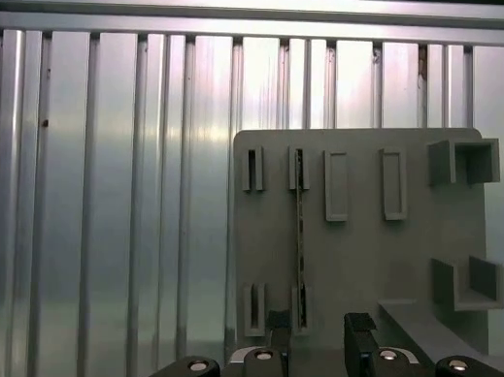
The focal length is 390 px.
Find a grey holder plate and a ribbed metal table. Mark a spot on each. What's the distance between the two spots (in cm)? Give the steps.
Grey holder plate: at (362, 261), depth ~ 31.2 cm
Ribbed metal table: at (111, 233), depth ~ 31.4 cm
Offset in the image plane ~ 20.7 cm
Depth offset = 31.4 - 31.2 = 0.2 cm
Straight-line distance = sqrt(offset in the image plane**2 + depth offset**2) = sqrt(20.7**2 + 0.2**2) = 20.7 cm
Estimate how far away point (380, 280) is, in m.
0.312
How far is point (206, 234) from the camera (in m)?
0.317
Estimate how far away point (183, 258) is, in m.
0.316
